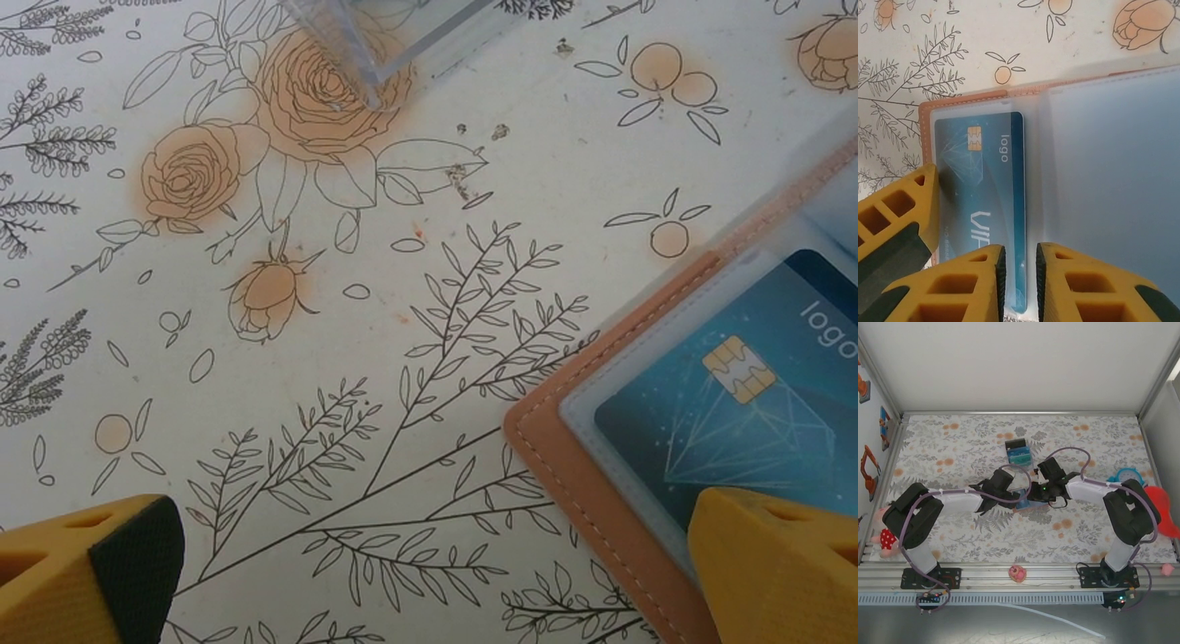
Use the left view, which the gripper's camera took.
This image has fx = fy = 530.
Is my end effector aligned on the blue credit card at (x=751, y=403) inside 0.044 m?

No

